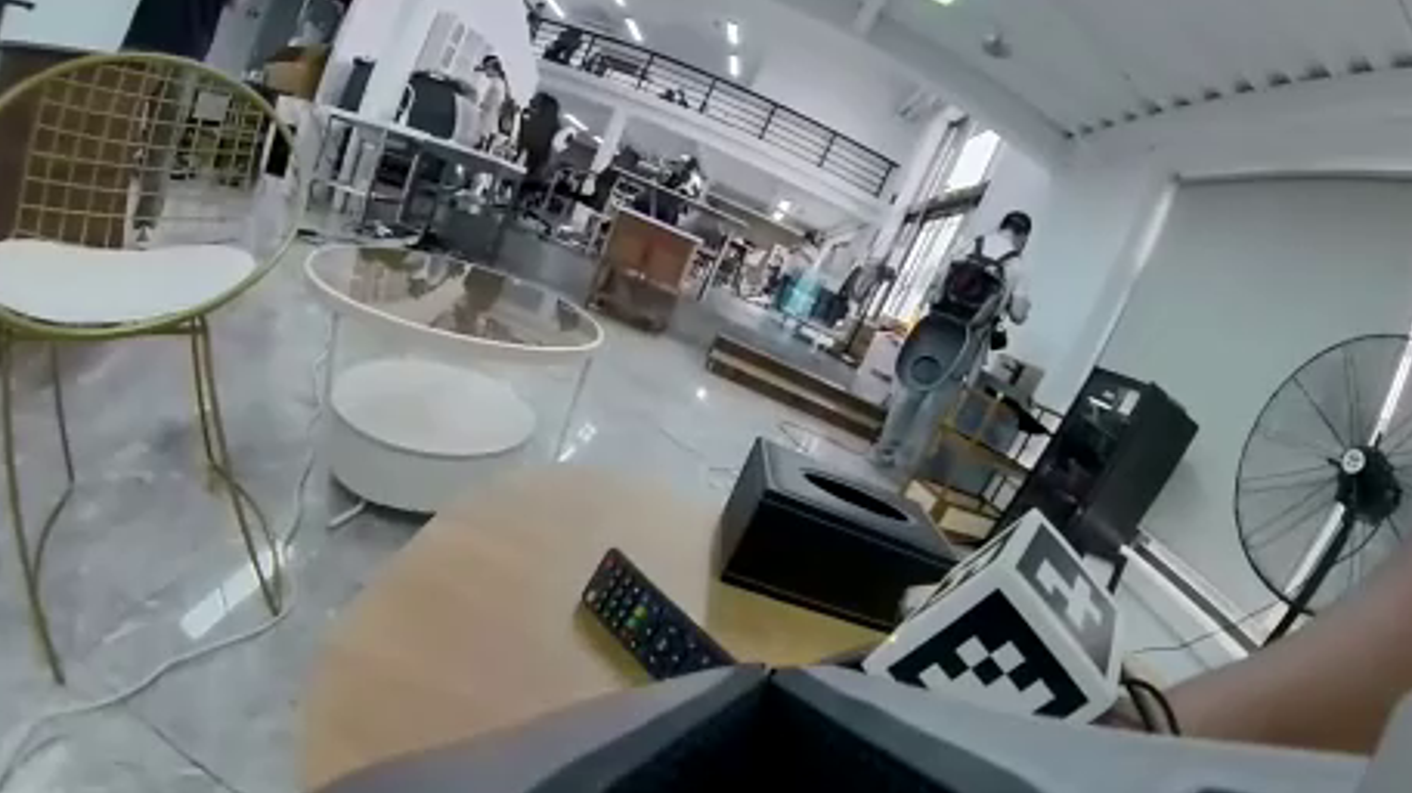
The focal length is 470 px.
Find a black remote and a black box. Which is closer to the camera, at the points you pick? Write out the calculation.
Black remote: pixel (623, 599), depth ~ 29.4 cm
Black box: pixel (815, 537), depth ~ 38.2 cm
Compare the depths: 29.4 < 38.2
Closer to the camera: black remote
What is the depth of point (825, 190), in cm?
591.9
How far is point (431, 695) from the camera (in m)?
0.192
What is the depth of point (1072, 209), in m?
3.003
